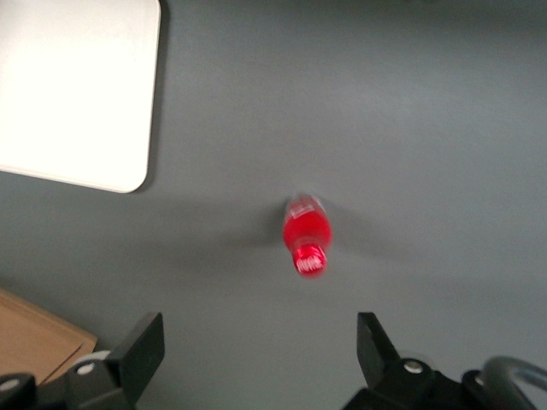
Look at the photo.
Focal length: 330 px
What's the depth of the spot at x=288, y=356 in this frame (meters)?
Approximately 0.497 meters.

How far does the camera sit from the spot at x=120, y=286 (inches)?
The camera is 19.1 inches from the spot at x=120, y=286.

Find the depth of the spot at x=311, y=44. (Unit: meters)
0.404 meters from the camera.

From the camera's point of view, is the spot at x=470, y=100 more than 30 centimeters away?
Yes

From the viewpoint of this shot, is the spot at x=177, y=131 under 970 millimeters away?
Yes

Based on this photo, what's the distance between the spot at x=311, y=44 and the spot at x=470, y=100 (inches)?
~8.3 inches

